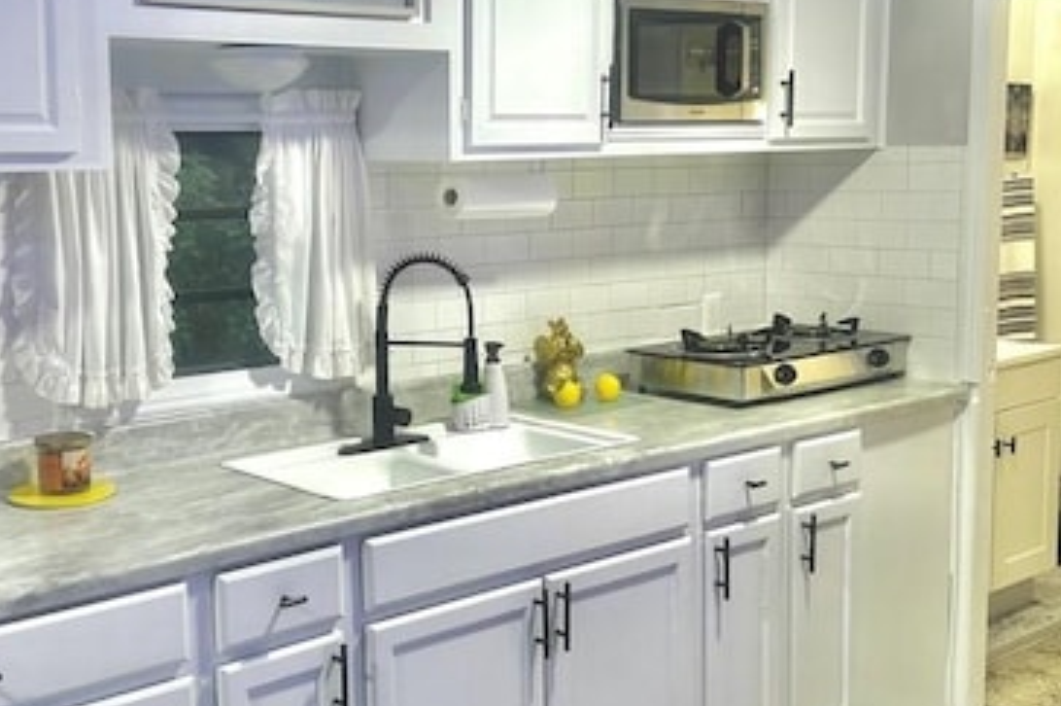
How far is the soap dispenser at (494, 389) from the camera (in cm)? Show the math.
Endpoints: (491, 340), (499, 427)
Real span ≈ 21.1 cm
Span in the image = √((499 − 491)² + (427 − 340)²) = 87 px
Focal length ≈ 1380 px
Distance = focal length × real span / span in the image = 1380 × 21.1 / 87 = 334.7 cm
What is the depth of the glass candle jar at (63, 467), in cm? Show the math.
Endpoints: (64, 430), (64, 496)
Real span ≈ 12.5 cm
Span in the image = 496 − 430 = 66 px
Distance = focal length × real span / span in the image = 1380 × 12.5 / 66 = 261.4 cm
